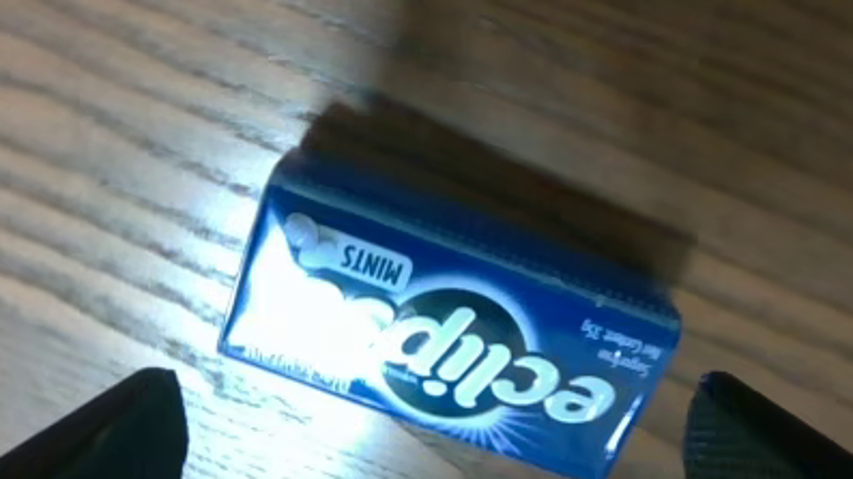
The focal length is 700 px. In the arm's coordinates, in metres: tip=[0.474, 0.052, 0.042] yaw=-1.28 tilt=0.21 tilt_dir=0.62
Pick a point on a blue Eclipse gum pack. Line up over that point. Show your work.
Blue Eclipse gum pack: pixel (415, 308)
Spot straight below the gripper: (435, 312)
Error right in the picture ≈ -0.004 m
Error up in the picture ≈ 0.001 m
Picture right, in the arm's axes = (cos(yaw), sin(yaw)) = (cos(-1.28), sin(-1.28)) = (0.287, -0.958)
Picture up, in the arm's axes = (-sin(yaw), cos(yaw)) = (0.958, 0.287)
Move = error right × picture right + error up × picture up = -0.004 × (0.287, -0.958) + 0.001 × (0.958, 0.287) = (0.000, 0.004) m
Goal = tip + move = (0.474, 0.052) + (0.000, 0.004) = (0.474, 0.056) m
Length of the move = √(0.000² + 0.004²) = 0.004 m
Lined up to begin with (within 0.02 m)? 0.004 < 0.02, so yes
